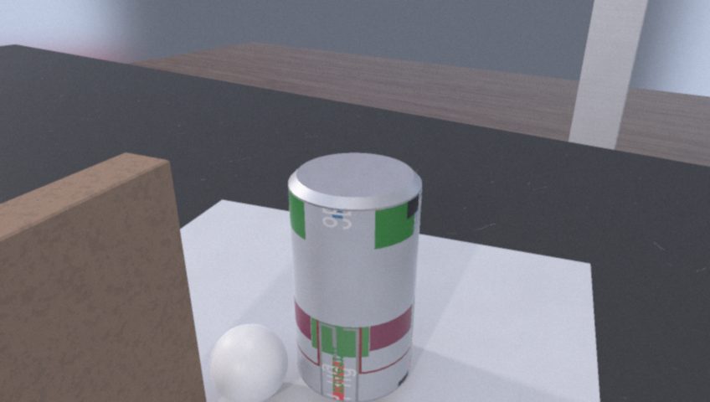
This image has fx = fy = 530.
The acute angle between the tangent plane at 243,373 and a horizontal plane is 62°.
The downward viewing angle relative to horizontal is 25°.
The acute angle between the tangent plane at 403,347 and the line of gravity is 0°.
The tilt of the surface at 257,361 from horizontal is 49°.
